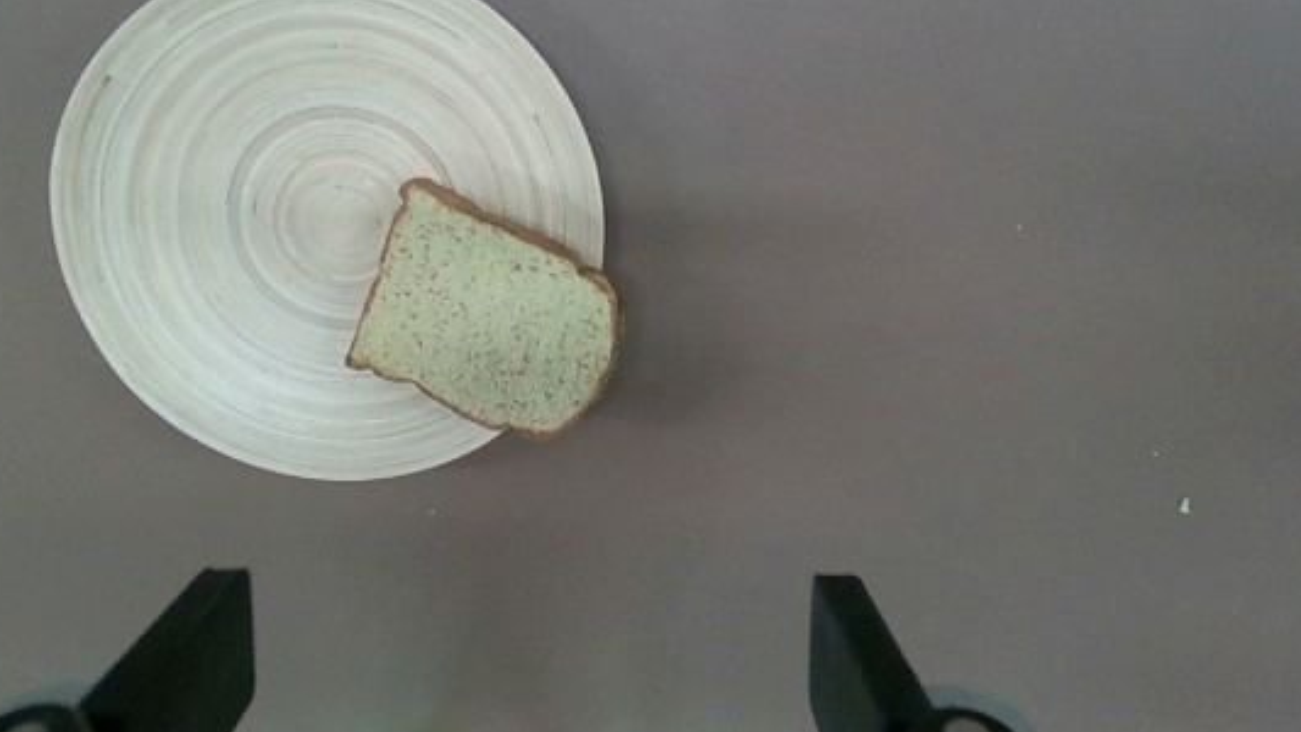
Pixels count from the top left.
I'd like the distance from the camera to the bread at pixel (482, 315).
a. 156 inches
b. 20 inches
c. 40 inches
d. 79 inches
b. 20 inches

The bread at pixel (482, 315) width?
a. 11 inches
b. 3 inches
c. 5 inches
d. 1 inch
c. 5 inches

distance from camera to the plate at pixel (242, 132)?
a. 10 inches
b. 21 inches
b. 21 inches

